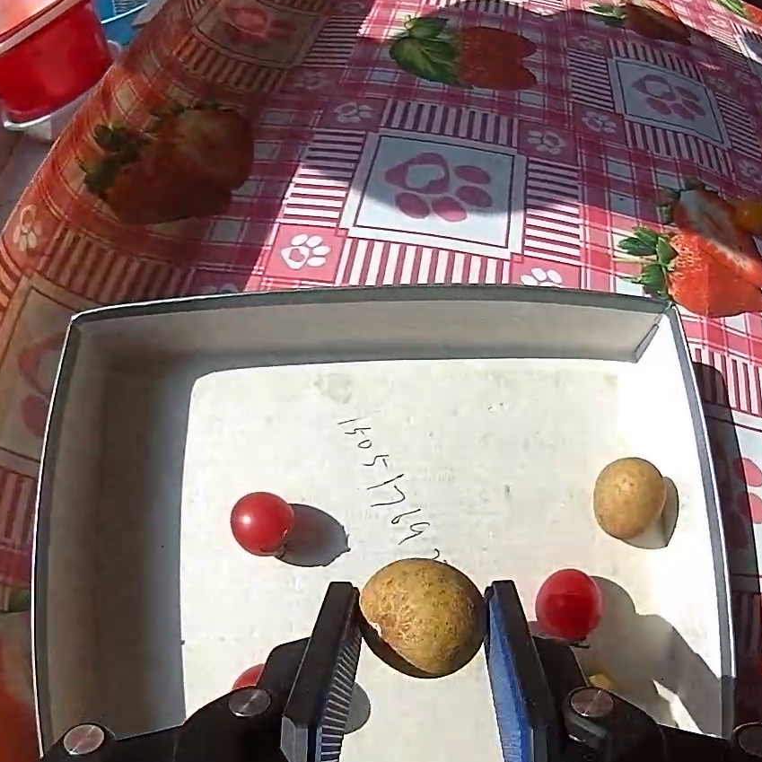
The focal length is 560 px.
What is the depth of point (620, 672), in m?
0.171
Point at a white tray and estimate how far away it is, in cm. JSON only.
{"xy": [363, 323], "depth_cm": 18.2}
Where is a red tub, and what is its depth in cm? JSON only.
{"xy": [45, 54], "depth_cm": 73.1}
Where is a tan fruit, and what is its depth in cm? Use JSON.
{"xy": [422, 628], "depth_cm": 10.4}
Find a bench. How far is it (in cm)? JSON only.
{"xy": [453, 184], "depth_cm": 22.9}
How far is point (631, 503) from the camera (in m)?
0.166
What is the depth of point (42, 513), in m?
0.141
